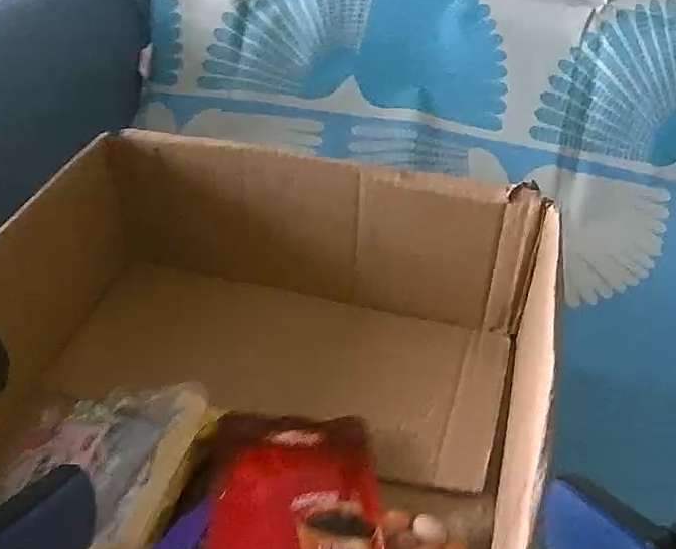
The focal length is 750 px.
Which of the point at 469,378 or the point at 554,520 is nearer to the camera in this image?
the point at 554,520

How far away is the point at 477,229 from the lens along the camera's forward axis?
433mm

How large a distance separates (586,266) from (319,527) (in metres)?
0.339

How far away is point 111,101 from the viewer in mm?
644

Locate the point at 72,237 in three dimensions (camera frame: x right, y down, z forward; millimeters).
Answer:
(-164, -24, 449)

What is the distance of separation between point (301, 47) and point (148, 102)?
155 millimetres

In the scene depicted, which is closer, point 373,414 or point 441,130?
point 373,414

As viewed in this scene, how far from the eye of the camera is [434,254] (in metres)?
0.452

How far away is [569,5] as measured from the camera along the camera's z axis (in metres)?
0.587

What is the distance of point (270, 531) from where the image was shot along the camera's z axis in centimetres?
31.3

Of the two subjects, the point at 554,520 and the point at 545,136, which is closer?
the point at 554,520

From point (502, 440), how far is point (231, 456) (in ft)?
0.488

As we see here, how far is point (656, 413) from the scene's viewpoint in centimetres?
44.6

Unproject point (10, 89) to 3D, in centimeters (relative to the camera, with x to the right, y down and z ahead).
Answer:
(-25.4, -14.6, 53.9)

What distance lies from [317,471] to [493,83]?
396 mm

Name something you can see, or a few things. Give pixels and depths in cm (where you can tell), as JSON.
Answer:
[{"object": "clear candy bag", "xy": [129, 441]}, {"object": "open cardboard box", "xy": [530, 369]}, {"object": "red pouch", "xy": [296, 491], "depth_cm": 33.2}]

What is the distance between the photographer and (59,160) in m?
0.582

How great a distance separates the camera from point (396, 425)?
411 millimetres
